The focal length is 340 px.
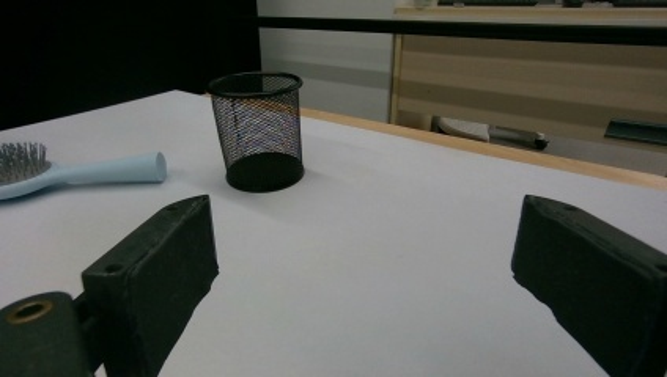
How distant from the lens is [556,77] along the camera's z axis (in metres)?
1.185

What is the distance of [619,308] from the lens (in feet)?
0.213

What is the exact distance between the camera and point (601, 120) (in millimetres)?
1166

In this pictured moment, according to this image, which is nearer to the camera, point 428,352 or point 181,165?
point 428,352

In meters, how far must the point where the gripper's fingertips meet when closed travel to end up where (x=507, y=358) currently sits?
0.135

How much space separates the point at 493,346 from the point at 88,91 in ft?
5.119

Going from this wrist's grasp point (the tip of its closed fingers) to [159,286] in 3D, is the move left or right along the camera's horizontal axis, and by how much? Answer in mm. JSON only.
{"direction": "left", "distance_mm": 44}

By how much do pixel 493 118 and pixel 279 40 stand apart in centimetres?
107.7

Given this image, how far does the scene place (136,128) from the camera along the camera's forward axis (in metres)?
0.502

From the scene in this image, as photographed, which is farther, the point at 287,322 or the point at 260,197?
the point at 260,197

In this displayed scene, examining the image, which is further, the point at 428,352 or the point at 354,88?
the point at 354,88

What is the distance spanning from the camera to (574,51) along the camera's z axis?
3.672ft

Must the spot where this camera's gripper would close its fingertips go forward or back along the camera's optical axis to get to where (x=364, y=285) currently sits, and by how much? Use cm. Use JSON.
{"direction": "forward", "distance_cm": 11.4}

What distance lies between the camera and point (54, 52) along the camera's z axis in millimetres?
1171

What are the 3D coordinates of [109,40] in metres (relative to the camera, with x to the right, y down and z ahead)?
(-0.849, -0.563, 1.289)

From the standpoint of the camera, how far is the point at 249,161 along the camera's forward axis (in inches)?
12.57

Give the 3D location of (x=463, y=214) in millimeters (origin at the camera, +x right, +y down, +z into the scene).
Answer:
(114, 23, 297)

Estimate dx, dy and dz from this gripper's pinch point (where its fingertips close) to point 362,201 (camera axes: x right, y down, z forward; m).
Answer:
(0.019, 0.006, 0.206)

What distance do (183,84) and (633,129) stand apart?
175.6cm

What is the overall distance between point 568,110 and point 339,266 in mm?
1321

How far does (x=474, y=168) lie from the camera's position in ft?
1.224

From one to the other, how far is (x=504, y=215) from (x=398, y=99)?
132.7 cm

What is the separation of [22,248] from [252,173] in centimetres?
18.5

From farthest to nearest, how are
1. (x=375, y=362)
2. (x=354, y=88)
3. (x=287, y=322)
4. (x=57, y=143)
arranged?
(x=354, y=88)
(x=57, y=143)
(x=287, y=322)
(x=375, y=362)

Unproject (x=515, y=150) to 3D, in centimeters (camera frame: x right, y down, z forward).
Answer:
(25.2, -5.2, 46.9)

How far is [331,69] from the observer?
1.616 metres

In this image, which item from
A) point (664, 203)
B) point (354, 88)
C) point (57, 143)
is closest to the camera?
point (664, 203)
